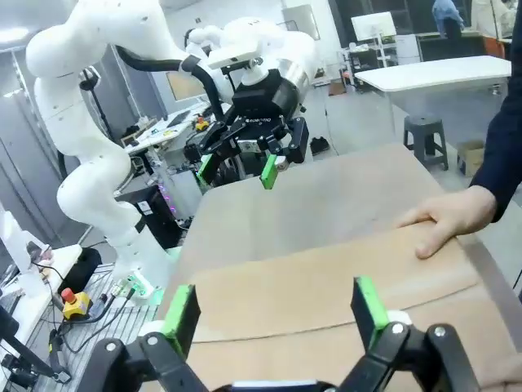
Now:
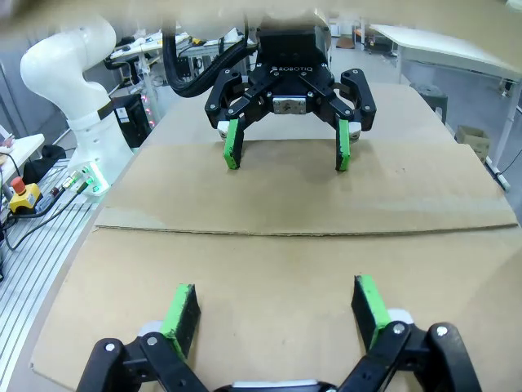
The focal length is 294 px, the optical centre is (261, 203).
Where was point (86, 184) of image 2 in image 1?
[133, 289]
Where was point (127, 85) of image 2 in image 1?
[141, 173]
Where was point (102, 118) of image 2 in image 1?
[139, 231]
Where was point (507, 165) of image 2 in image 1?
hidden
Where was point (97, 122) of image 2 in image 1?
[136, 236]
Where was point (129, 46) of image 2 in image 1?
[136, 139]
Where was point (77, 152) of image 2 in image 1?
[120, 263]
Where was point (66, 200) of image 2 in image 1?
[117, 305]
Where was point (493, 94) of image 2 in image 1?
[484, 97]
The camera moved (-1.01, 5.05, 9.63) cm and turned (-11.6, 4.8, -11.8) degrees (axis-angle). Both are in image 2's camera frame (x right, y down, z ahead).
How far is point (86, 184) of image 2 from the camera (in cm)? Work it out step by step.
Match in image 1: (133, 289)
Lens distortion: too large to triangulate
Depth by eye ≈ 61.2 cm
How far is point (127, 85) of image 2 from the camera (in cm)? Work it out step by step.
Match in image 1: (141, 173)
Lens distortion: too large to triangulate
Depth by eye ≈ 373.4 cm
